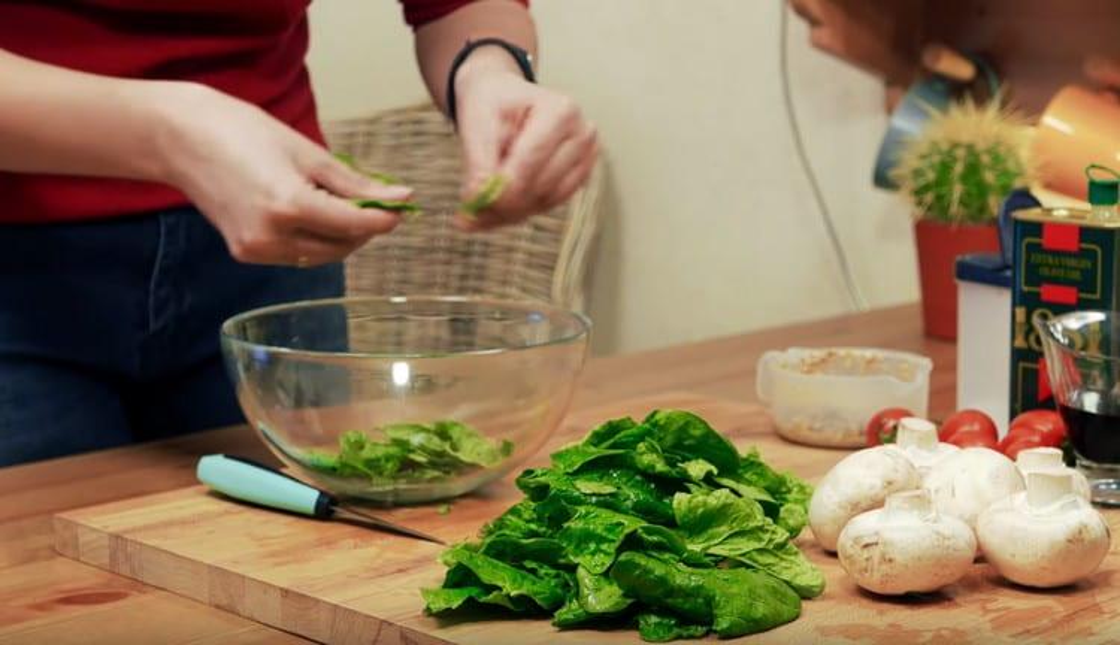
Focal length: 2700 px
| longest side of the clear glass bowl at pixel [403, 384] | 21 centimetres |
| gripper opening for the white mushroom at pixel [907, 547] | 7 centimetres |
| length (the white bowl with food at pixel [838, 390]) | 11 centimetres |
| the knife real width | 2 centimetres |
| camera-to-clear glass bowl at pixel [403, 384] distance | 162 centimetres |
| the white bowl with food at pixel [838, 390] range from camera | 180 centimetres |
